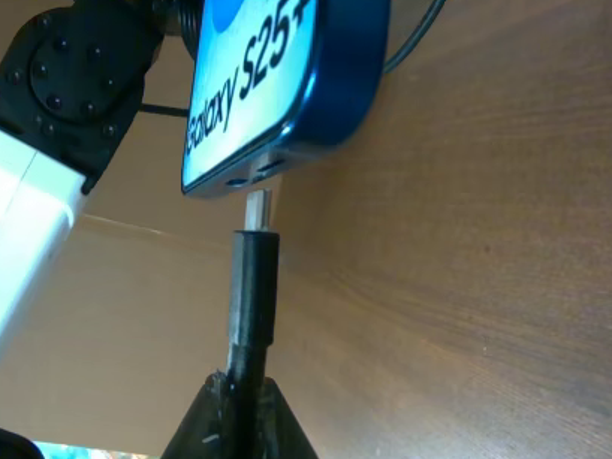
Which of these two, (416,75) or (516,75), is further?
(416,75)

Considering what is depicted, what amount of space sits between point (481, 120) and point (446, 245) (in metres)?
0.114

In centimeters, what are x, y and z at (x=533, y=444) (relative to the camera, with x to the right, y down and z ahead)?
(14.3, 13.7, 32.8)

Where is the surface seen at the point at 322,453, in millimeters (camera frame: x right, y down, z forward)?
(17, 255, 561)

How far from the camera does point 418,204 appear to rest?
0.501m

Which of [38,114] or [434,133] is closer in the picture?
[38,114]

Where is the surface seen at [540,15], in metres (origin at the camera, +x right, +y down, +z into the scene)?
(0.186, -0.171, 0.406)

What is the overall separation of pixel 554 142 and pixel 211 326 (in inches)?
27.44

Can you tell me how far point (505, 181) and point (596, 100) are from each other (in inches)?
3.29

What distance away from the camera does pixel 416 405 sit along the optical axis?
43.5cm

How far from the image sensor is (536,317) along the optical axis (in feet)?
1.141

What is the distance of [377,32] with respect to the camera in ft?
0.162

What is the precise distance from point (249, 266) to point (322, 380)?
0.533 metres

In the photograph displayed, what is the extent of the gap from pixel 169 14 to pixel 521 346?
308 mm

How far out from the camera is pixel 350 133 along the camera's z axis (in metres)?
0.053

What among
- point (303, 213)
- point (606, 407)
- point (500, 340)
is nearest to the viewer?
point (606, 407)

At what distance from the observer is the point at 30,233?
0.692ft

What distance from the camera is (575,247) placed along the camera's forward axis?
1.093ft

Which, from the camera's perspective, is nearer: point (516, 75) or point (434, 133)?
point (516, 75)

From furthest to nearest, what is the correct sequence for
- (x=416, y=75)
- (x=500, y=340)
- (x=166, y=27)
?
1. (x=416, y=75)
2. (x=500, y=340)
3. (x=166, y=27)

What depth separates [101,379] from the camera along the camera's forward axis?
85.4 cm

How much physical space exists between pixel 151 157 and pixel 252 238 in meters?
0.812

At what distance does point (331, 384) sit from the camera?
57.7 cm
